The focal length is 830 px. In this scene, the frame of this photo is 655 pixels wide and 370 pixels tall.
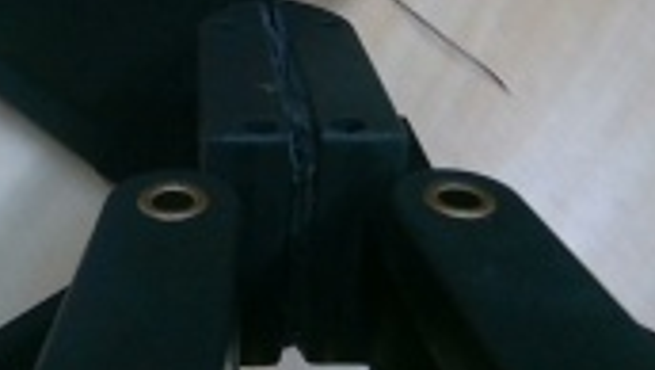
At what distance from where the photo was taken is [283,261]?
0.285 ft

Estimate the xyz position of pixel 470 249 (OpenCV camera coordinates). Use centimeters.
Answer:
(1.2, 0.5, 7.3)

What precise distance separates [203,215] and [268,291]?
0.016 metres

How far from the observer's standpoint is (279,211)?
3.36 inches

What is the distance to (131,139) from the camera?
0.386 feet

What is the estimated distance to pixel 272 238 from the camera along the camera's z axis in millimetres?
86

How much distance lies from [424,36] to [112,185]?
2.37 inches

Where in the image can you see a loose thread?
[424, 20]

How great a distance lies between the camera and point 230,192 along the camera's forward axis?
0.078 m

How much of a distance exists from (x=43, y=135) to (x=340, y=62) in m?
0.053

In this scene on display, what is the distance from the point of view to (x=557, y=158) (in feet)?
0.480

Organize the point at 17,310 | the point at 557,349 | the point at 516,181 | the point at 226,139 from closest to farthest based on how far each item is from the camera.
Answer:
the point at 557,349
the point at 226,139
the point at 17,310
the point at 516,181

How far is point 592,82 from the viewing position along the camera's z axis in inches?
5.99

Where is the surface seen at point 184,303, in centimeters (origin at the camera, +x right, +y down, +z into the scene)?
(-1.1, 0.9, 6.4)

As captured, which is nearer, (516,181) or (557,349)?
(557,349)

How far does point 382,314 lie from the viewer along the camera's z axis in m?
0.086

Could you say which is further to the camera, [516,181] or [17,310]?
[516,181]

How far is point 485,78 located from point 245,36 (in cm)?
5.7
